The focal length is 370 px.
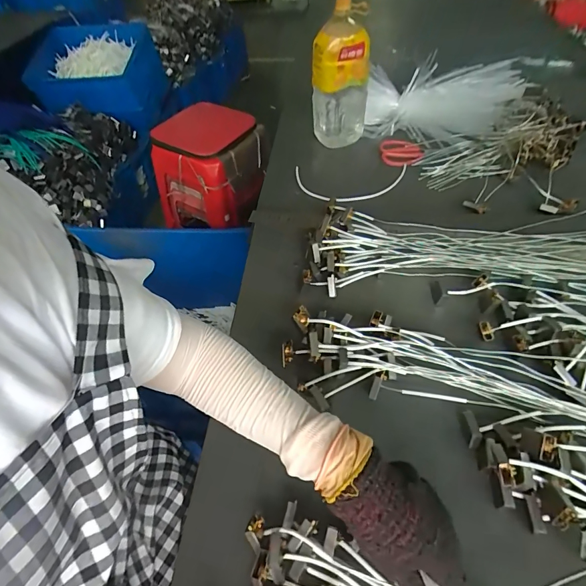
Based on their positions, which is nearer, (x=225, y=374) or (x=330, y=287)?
(x=225, y=374)

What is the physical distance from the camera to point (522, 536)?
1.309ft

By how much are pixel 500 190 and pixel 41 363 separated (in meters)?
0.85

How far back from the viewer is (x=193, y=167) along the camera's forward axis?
3.556ft

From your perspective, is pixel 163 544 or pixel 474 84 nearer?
pixel 163 544

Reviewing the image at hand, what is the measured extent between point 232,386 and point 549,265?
592 millimetres

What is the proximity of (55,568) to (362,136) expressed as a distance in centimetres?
99.0

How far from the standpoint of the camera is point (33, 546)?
211 millimetres

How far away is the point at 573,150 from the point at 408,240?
0.53 metres

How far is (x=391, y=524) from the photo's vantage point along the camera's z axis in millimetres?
306

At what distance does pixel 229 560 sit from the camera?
42.0 cm

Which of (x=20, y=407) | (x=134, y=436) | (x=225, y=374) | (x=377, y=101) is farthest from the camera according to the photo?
(x=377, y=101)

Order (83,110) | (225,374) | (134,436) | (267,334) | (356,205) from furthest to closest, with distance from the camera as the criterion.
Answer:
(83,110) → (356,205) → (267,334) → (225,374) → (134,436)

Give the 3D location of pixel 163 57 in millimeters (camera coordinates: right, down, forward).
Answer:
(-726, -1320, 2052)

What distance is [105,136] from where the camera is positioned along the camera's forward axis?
172.4 cm

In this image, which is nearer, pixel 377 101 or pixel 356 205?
pixel 356 205

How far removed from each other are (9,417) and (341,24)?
2.875ft

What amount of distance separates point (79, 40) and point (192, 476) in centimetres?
220.9

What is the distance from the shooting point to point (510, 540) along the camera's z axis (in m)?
0.40

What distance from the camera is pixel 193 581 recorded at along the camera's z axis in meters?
0.41

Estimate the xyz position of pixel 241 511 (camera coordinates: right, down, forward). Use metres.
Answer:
(-0.061, 0.261, 0.454)

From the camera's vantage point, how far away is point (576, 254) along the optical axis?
65.7cm

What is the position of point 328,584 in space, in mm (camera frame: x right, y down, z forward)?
(34, 281, 367)
